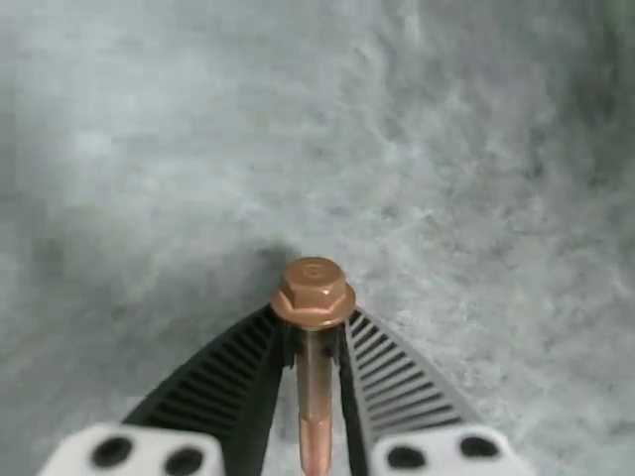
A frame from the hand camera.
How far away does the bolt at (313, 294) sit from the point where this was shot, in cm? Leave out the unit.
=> 10.7
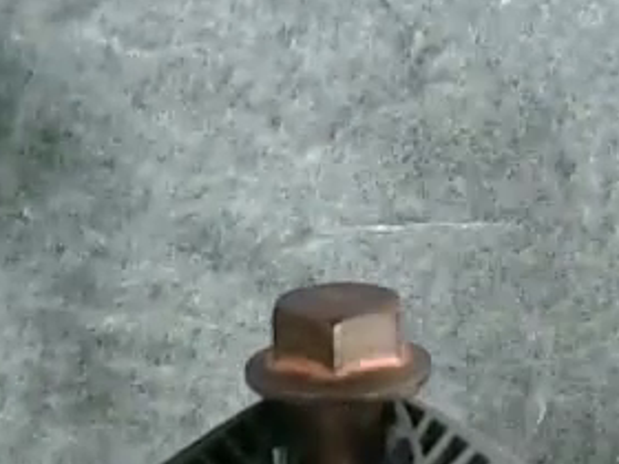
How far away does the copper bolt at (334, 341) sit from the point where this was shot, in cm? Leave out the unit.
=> 10.9
